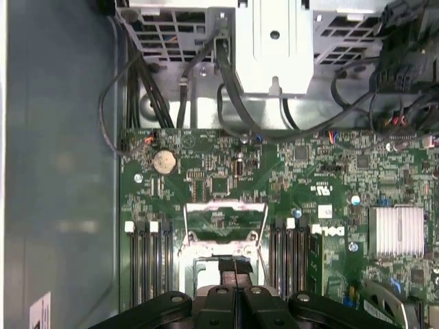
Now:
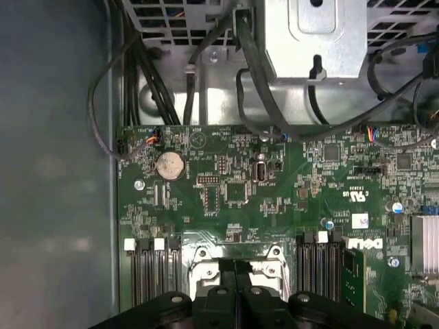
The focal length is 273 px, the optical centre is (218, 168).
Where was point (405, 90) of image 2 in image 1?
[360, 101]
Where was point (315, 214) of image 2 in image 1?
[287, 205]
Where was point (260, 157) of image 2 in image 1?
[239, 156]
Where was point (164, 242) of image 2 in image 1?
[158, 225]
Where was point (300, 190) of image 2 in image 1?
[274, 185]
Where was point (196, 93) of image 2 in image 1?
[188, 101]
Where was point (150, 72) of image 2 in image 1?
[149, 84]
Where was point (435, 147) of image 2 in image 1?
[389, 150]
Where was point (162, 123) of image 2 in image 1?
[158, 126]
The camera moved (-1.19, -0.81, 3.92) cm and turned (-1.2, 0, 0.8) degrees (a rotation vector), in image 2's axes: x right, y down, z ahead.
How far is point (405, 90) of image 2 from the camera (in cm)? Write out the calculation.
Same point in image 1: (360, 101)
Lens distortion: small
Corrected for the turn = (360, 101) rotated by (1.2, 0, -0.8) degrees = (360, 93)
Shift in x = 360 − 405 = -45 px
Pixels from centre = 360 − 218 = 142 px
Depth = (focal length × move right − pixels from centre × move ahead) / shift = (273 × (-1.19) − 142 × 3.92) / (-45) = (-324.87 − 556.64) / (-45) = -881.51 / (-45) = 19.6 cm
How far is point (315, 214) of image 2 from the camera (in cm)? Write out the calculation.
Same point in image 1: (287, 205)
Lens distortion: small
Corrected for the turn = (287, 205) rotated by (1.2, 0, -0.8) degrees = (287, 198)
Shift in x = 287 − 315 = -28 px
Pixels from centre = 287 − 218 = 69 px
Depth = (focal length × move right − pixels from centre × move ahead) / shift = (273 × (-1.19) − 69 × 3.92) / (-28) = (-324.87 − 270.48) / (-28) = -595.35 / (-28) = 21.3 cm
